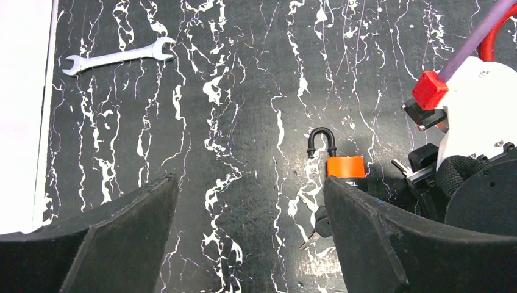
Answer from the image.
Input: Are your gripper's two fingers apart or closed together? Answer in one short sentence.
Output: The two fingers are apart, with a gap between them.
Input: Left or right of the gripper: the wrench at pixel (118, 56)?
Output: Hmm, left.
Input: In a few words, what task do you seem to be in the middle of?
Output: Possibly picking up or sorting tabletop items
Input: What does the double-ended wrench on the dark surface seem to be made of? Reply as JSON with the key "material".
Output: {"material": "metal"}
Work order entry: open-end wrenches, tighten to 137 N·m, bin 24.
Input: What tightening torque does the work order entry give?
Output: 137 N·m
